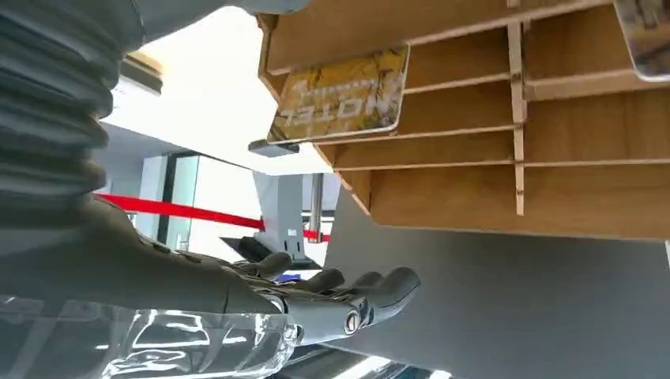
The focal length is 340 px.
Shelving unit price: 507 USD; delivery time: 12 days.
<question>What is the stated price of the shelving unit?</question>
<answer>The stated price of the shelving unit is 507 USD.</answer>
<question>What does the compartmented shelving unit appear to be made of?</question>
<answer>The shelving unit appears to be made of wood.</answer>
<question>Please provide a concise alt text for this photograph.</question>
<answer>A grey robotic hand extends beneath a brown compartmented shelf holding a yellow card, with a red strap in the background.</answer>
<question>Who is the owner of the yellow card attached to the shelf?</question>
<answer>The owner of the yellow card cannot be determined from the photograph.</answer>
<question>Is the surface at (529, 94) less than 40 cm from the camera? Reply YES or NO.</question>
<answer>YES.</answer>
<question>From where the camera sits, does the yellow hotel card seen at (344, 95) lie nearer than the surface at (410, 165)? Reply YES or NO.</question>
<answer>YES.</answer>
<question>How far apart are the surface at (218, 172) and the yellow hotel card seen at (344, 95) in real space, point to point? Round it. Answer in a sentence.</question>
<answer>Taking depth into account, the surface at (218, 172) and the yellow hotel card seen at (344, 95) are 374 cm apart.</answer>
